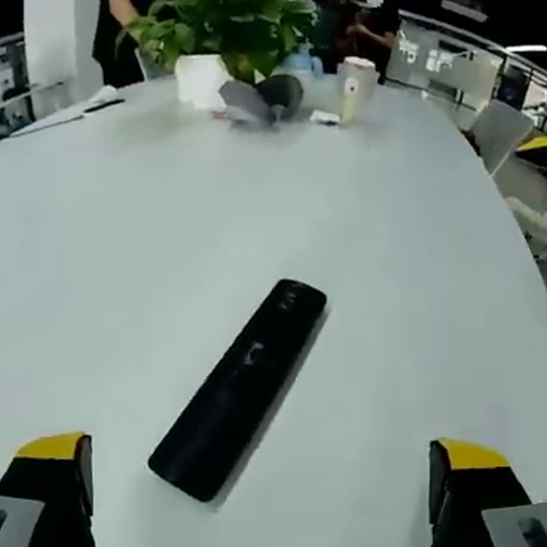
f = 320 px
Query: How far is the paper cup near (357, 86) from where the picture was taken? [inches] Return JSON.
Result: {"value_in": 18.9}
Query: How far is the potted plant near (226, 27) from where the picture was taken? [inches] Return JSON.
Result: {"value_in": 15.6}
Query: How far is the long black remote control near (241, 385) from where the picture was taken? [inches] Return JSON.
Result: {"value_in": 6.4}
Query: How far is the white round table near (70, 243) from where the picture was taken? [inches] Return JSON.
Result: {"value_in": 10.1}
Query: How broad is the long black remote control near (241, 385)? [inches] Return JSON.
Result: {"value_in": 1.6}
